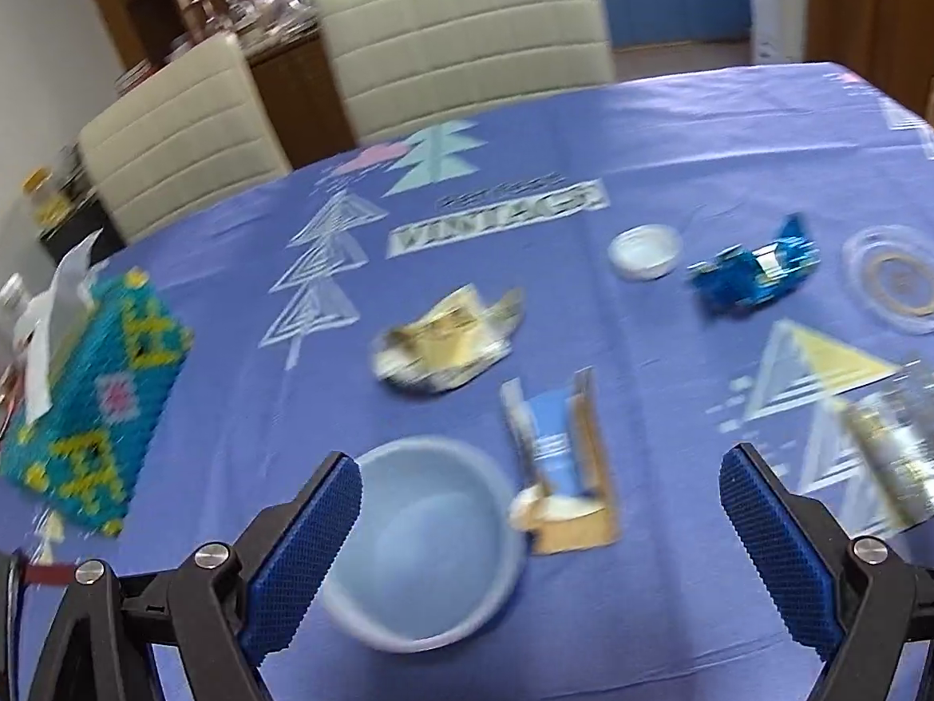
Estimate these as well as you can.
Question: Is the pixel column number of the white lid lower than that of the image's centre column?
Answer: no

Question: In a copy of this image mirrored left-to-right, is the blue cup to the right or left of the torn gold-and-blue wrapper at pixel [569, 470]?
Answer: right

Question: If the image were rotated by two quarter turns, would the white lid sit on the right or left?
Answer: left

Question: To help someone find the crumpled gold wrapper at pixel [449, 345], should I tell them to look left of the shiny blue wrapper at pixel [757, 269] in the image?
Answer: yes

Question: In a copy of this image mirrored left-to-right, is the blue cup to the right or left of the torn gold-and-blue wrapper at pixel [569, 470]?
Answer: right

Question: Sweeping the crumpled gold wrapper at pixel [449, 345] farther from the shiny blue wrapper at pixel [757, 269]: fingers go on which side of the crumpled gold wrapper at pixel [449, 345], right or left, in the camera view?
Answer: right

